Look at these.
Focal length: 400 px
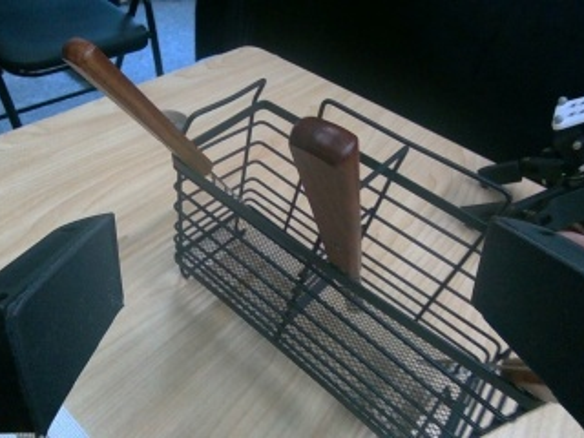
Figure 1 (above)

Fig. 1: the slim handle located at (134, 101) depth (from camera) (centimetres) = 16
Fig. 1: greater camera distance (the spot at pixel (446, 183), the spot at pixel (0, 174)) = spot at pixel (446, 183)
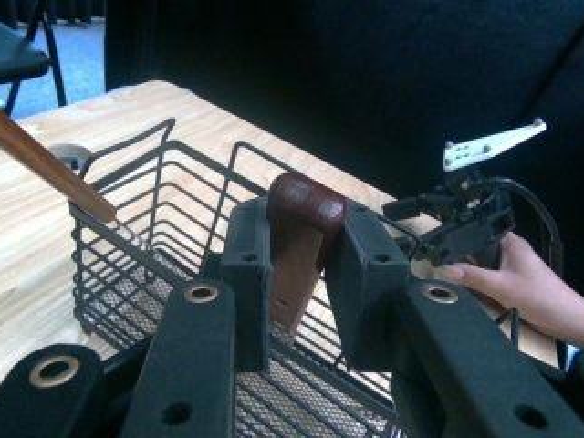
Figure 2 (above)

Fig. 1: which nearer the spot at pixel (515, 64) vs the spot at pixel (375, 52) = spot at pixel (515, 64)
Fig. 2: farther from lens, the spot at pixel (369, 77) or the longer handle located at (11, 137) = spot at pixel (369, 77)
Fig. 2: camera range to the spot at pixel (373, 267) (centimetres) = 8
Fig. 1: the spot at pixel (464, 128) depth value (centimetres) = 129
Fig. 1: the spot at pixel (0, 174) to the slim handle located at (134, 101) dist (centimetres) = 27
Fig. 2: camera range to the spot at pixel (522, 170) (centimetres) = 114
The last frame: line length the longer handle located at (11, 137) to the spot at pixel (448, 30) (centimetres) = 122
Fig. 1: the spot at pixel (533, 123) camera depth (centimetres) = 116
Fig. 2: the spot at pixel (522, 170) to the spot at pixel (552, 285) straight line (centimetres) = 86
